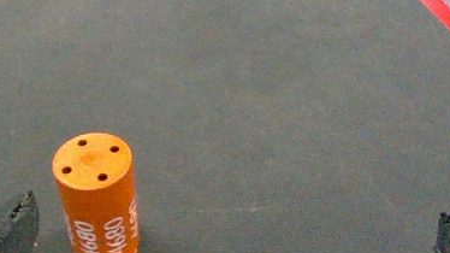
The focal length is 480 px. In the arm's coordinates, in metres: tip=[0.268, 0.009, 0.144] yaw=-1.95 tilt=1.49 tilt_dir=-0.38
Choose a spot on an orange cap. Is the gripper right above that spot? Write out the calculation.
Orange cap: pixel (98, 201)
Going straight down, the gripper lands: below the picture
Error right in the picture ≈ -0.054 m
Error up in the picture ≈ 0.112 m
Picture right, in the arm's axes = (cos(yaw), sin(yaw)) = (cos(-1.95), sin(-1.95)) = (-0.370, -0.929)
Picture up, in the arm's axes = (-sin(yaw), cos(yaw)) = (0.929, -0.370)
Move = error right · picture right + error up · picture up = -0.054 · (-0.370, -0.929) + 0.112 · (0.929, -0.370) = (0.124, 0.009) m
New position = tip + move = (0.268, 0.009) + (0.124, 0.009) = (0.392, 0.018) m
Distance to move = √(0.124² + 0.009²) = 0.124 m
Lined up (within 0.02 m)? 0.124 ≥ 0.02, so no
